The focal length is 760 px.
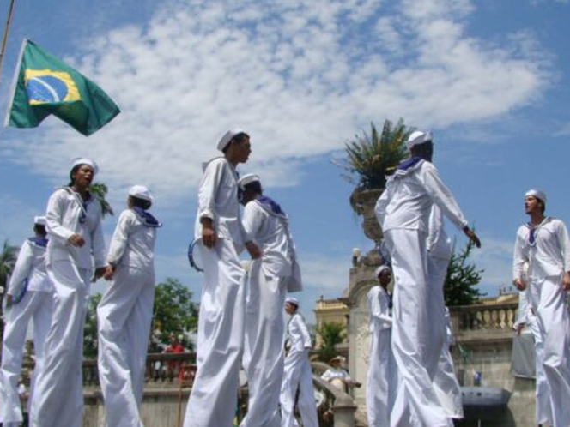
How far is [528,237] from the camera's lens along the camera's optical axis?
27.6ft

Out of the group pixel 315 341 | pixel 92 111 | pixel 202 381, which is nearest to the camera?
pixel 202 381

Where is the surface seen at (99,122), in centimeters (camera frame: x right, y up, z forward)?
(-222, 109, 921)

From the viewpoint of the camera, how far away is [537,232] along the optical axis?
8249 millimetres

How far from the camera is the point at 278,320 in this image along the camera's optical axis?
6995 mm

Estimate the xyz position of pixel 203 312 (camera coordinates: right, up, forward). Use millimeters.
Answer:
(-576, -698, 5395)

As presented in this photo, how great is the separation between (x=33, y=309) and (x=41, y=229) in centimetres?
134

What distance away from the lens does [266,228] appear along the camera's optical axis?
808 centimetres

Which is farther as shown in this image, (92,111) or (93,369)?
(93,369)

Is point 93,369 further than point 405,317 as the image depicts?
Yes

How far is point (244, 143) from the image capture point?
613cm

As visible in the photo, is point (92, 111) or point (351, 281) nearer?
point (92, 111)

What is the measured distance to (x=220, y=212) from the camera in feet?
18.6

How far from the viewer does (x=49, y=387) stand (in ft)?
20.5

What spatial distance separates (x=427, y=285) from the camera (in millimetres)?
6328

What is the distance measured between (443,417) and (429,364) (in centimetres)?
59

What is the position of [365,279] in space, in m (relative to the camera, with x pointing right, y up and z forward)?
(2.11, -1.75, 19.97)

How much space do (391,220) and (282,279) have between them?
1.54 metres

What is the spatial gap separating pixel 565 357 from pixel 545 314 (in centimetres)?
48

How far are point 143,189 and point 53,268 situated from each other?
185 centimetres

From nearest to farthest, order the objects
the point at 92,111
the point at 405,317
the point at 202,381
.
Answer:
the point at 202,381
the point at 405,317
the point at 92,111

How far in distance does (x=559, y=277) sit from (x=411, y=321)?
8.08 ft

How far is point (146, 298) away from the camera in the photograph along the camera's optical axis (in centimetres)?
759
